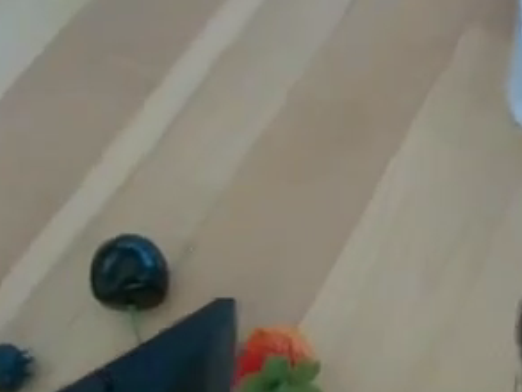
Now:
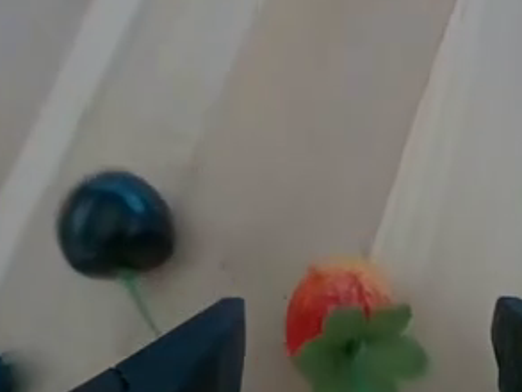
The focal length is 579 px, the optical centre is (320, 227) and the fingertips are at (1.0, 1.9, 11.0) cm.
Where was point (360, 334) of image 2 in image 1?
[284, 376]
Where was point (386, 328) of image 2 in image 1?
[301, 376]
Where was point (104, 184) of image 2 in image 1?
[127, 242]
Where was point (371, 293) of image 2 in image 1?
[297, 350]
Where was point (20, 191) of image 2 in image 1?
[59, 234]
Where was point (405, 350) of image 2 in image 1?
out of view
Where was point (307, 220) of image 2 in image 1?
[262, 294]
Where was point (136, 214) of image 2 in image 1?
[146, 267]
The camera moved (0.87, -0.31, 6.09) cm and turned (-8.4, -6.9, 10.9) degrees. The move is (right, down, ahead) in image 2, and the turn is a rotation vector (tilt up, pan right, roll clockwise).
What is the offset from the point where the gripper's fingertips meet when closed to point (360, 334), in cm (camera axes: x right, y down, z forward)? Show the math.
In image 1: (284, 376)
Lens distortion: small
With the camera's turn undone = (284, 376) rotated by (8.4, 6.9, -10.9) degrees = (374, 286)
Shift in y = 286 - 334 = -48 px
Pixels from centre = 286 - 227 = 59 px
Depth = (focal length · move down - pixels from centre · move ahead) / shift = (579 · (-0.31) - 59 · 6.09) / (-48) = (-179.49 - 359.31) / (-48) = -538.8 / (-48) = 11.2 cm
Right of the camera = (x - centre x) · depth / focal length = (360 - 320) · 11.2 / 579 = 0.8 cm
Down from the camera = (y - centre y) · depth / focal length = (334 - 227) · 11.2 / 579 = 2.1 cm
From the fingertips = (right, down, depth) - fingertips = (0.8, 2.1, 11.2) - (1.0, 1.9, 11.0) = (-0.2, 0.2, 0.2) cm
Between the fingers? yes
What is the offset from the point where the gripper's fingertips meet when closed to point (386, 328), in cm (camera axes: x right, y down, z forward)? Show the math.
In image 1: (301, 376)
Lens distortion: small
With the camera's turn undone = (301, 376) rotated by (8.4, 6.9, -10.9) degrees = (390, 283)
Shift in y = 283 - 328 = -45 px
Pixels from centre = 283 - 227 = 56 px
Depth = (focal length · move down - pixels from centre · move ahead) / shift = (579 · (-0.31) - 56 · 6.09) / (-45) = (-179.49 - 341.04) / (-45) = -520.53 / (-45) = 11.6 cm
Right of the camera = (x - centre x) · depth / focal length = (386 - 320) · 11.6 / 579 = 1.3 cm
Down from the camera = (y - centre y) · depth / focal length = (328 - 227) · 11.6 / 579 = 2.0 cm
From the fingertips = (right, down, depth) - fingertips = (1.3, 2.0, 11.6) - (1.0, 1.9, 11.0) = (0.3, 0.1, 0.6) cm
Between the fingers? maybe
